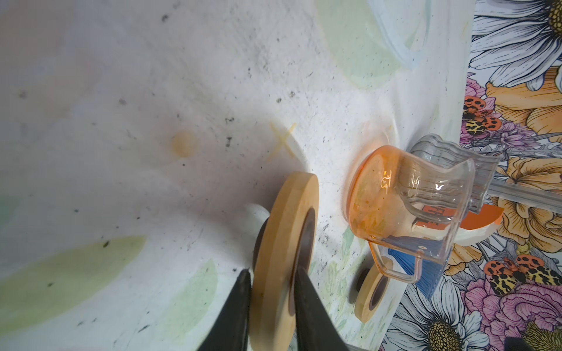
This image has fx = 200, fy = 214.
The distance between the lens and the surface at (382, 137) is 9.3 in.
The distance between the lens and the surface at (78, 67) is 2.6 in.
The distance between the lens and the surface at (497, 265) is 24.5 in.
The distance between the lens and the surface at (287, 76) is 4.9 in.
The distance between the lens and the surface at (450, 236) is 6.4 in.
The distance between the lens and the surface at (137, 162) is 3.3 in.
